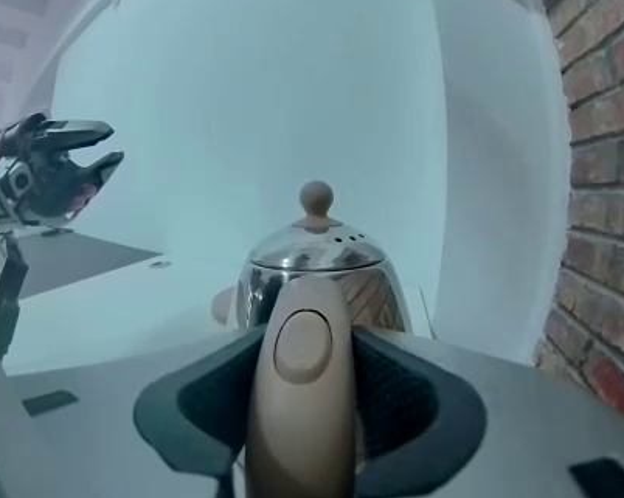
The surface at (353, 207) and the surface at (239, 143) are 13 inches apart.
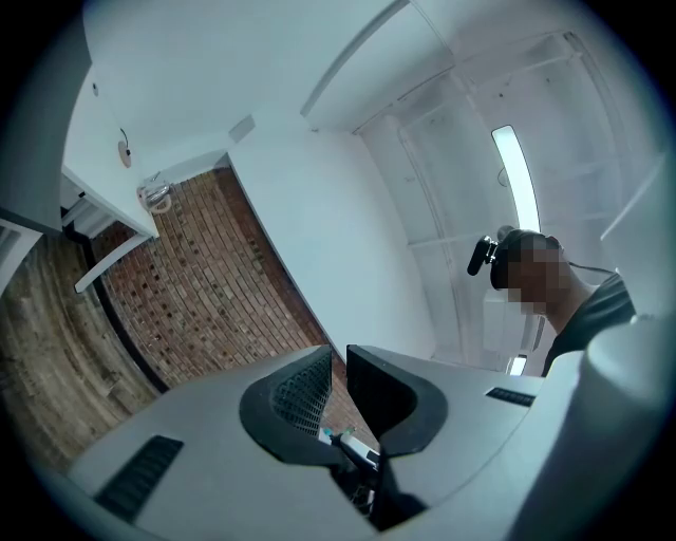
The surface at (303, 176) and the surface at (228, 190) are 25 inches apart.
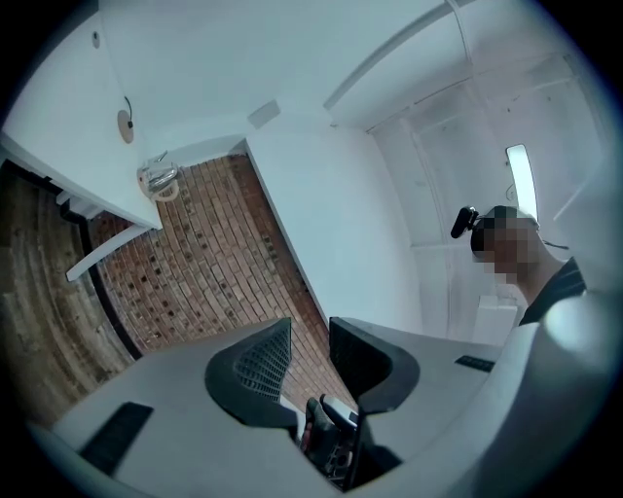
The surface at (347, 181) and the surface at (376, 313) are 54 inches apart.
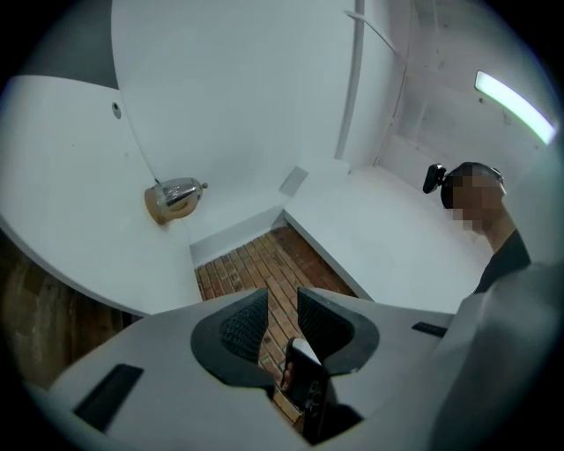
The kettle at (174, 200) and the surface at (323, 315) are 21 inches apart.
